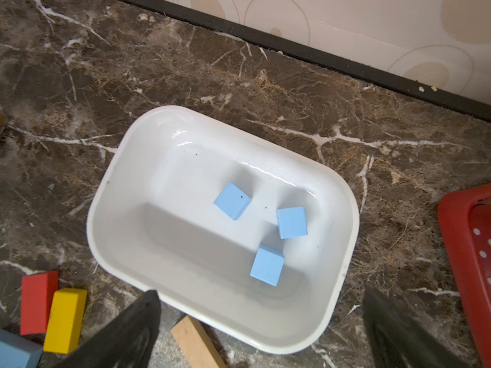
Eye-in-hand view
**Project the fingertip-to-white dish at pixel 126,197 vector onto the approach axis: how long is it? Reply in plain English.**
The approach-axis offset between the TCP and the white dish at pixel 126,197 is 13.7 centimeters.

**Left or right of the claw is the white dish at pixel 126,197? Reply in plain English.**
Aligning the TCP with the white dish at pixel 126,197 requires a shift to the left.

